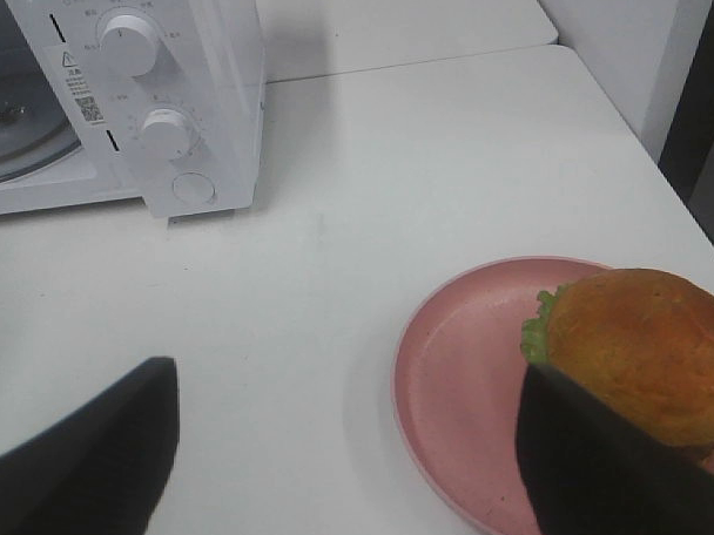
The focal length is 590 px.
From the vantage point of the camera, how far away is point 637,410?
0.891 ft

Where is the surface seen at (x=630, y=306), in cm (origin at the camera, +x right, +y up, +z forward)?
(13.1, -1.9, 28.7)

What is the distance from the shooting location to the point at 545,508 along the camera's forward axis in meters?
0.110

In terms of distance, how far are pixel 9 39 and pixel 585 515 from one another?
2.392 feet

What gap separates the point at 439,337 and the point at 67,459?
0.346 m

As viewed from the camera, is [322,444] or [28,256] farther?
[28,256]

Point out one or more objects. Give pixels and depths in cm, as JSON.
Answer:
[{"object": "burger", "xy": [641, 349], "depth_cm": 27.4}, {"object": "pink plate", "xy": [463, 388], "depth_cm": 38.7}]

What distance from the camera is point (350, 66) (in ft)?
2.227

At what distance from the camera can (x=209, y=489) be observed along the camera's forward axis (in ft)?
1.217

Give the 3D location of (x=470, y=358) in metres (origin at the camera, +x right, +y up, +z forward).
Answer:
(0.076, -0.061, 0.400)

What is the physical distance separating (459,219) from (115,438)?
0.432 metres

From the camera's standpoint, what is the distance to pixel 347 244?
0.494 meters

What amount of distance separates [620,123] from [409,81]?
0.221 m

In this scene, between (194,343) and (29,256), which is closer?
(194,343)

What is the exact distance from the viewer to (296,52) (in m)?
0.714

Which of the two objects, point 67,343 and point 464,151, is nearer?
point 67,343

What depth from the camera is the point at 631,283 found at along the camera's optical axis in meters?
0.295

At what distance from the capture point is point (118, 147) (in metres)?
0.474
